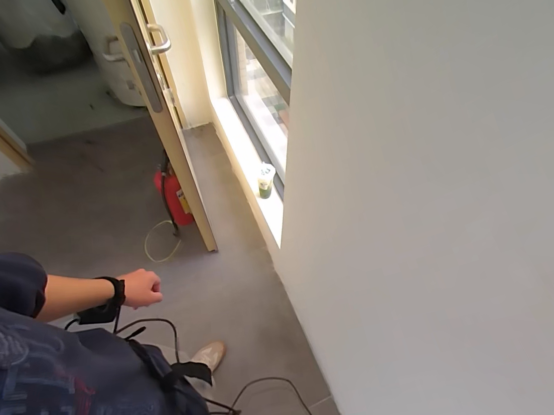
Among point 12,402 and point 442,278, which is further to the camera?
point 442,278

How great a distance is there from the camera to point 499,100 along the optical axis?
3.190 feet

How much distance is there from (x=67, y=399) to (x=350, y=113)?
3.447 ft

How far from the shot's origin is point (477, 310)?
1308mm

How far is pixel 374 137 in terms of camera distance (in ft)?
3.794

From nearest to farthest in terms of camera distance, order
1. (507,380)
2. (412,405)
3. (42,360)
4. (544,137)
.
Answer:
1. (42,360)
2. (544,137)
3. (507,380)
4. (412,405)

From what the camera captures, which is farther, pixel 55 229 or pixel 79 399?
pixel 55 229

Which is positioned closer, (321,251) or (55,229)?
(321,251)

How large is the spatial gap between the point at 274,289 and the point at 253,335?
9.00 inches

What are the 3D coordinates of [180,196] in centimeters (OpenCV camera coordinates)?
(-48.1, -5.4, 146.5)

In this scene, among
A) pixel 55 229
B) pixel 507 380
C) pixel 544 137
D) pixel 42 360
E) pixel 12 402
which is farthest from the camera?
pixel 55 229

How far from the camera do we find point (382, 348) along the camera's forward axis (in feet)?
4.871

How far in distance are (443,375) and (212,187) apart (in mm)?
1687

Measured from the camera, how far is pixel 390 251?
1488 millimetres

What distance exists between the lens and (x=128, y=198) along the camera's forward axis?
6.299ft

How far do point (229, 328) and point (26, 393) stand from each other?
1.239 m

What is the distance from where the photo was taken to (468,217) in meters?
1.323

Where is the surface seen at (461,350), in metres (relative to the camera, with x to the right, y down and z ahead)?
(0.821, 0.635, 1.309)

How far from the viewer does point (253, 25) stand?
104.5cm

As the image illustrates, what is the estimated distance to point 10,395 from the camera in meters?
0.208

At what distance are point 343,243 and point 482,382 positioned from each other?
2.631 feet

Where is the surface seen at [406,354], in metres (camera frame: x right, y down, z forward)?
(0.626, 0.711, 1.424)

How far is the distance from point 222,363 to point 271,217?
70.1cm
